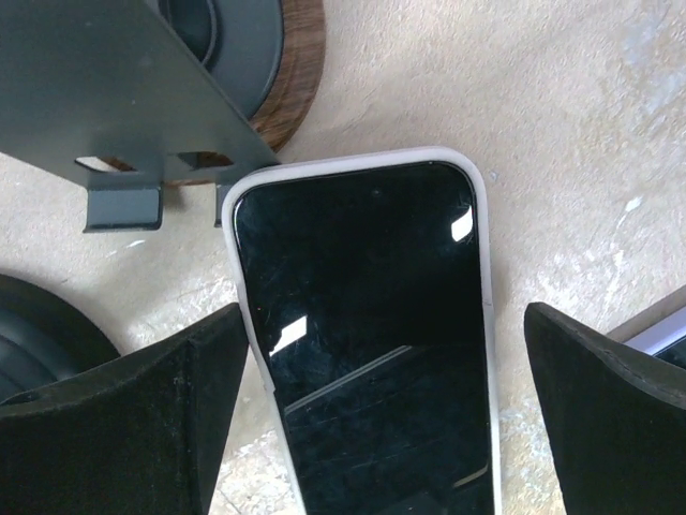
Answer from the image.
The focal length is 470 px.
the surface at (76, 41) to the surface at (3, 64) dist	1.7 centimeters
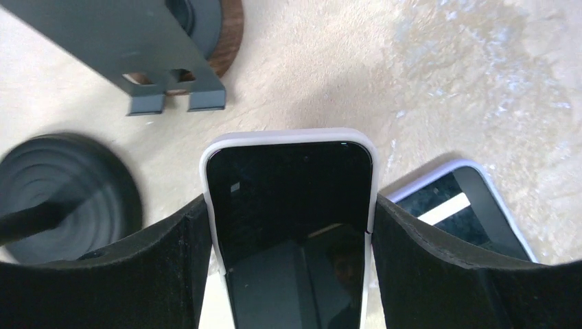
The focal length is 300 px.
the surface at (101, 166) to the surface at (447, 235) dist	21.2 centimeters
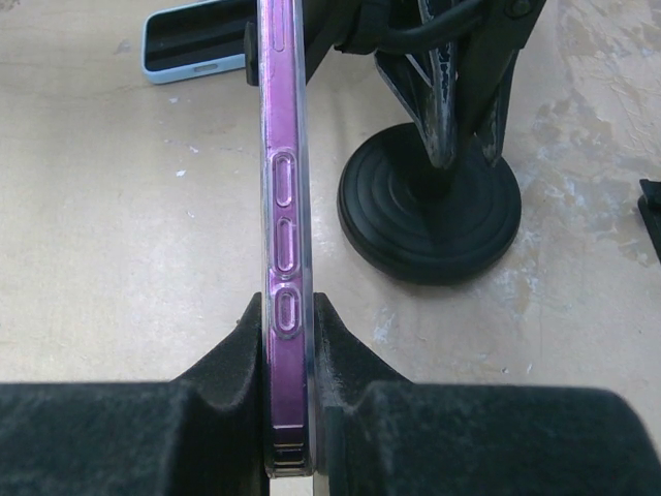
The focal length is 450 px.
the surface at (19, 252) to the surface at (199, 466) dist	35.4 centimeters
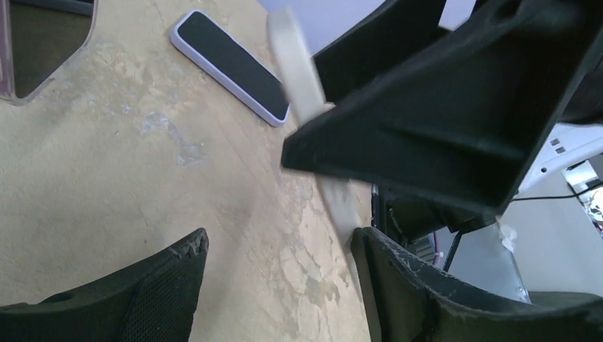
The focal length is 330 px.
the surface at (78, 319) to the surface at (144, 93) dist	25.5 centimeters
